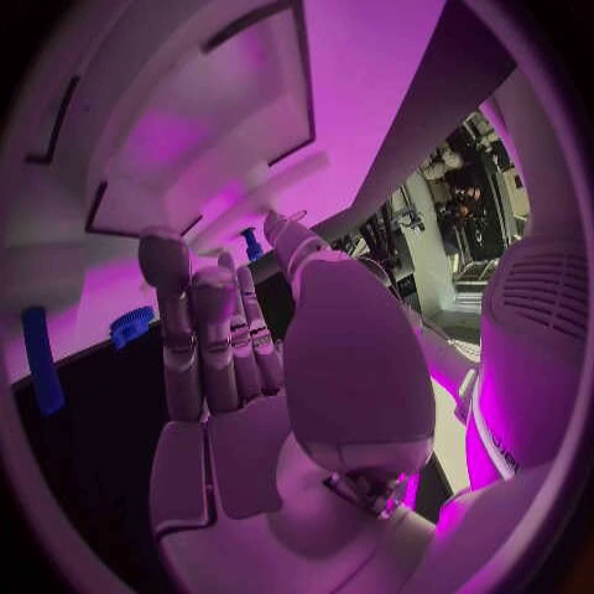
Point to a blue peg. [253, 243]
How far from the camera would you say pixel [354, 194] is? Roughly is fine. 20 cm
